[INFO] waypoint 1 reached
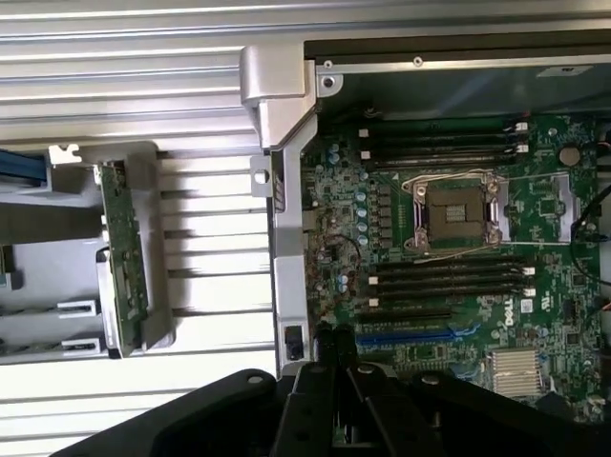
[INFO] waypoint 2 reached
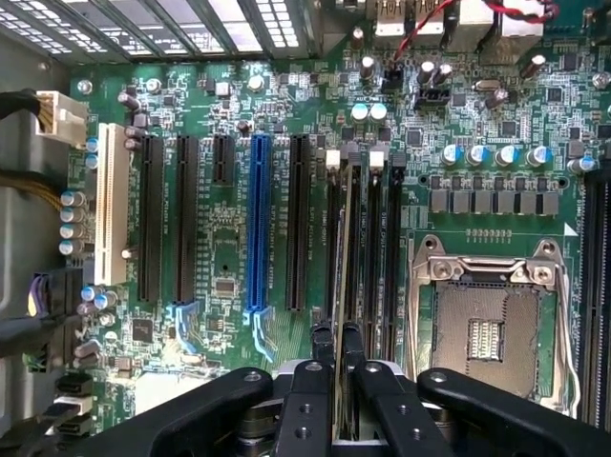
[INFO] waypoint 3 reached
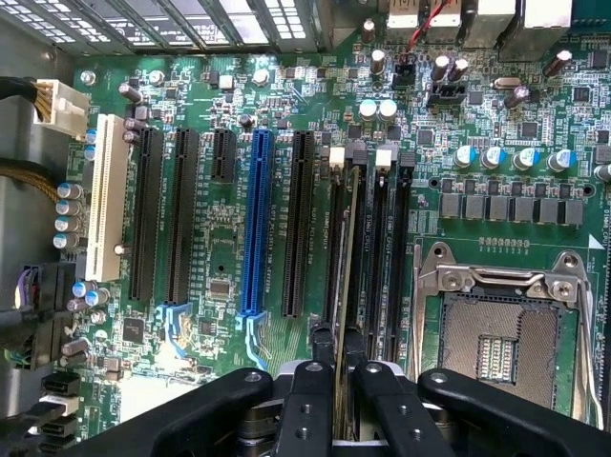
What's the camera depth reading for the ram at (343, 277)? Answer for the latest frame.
about 179 millimeters

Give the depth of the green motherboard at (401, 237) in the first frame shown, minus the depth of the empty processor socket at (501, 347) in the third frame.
192 millimeters

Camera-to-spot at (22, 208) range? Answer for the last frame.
about 191 millimeters

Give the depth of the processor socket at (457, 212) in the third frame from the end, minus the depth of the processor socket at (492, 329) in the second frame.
175 millimeters

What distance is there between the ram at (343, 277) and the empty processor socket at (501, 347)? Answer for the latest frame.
about 78 millimeters

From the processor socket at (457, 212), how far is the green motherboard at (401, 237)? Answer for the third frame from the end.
about 58 millimeters

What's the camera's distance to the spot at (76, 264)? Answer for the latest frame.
about 203 millimeters

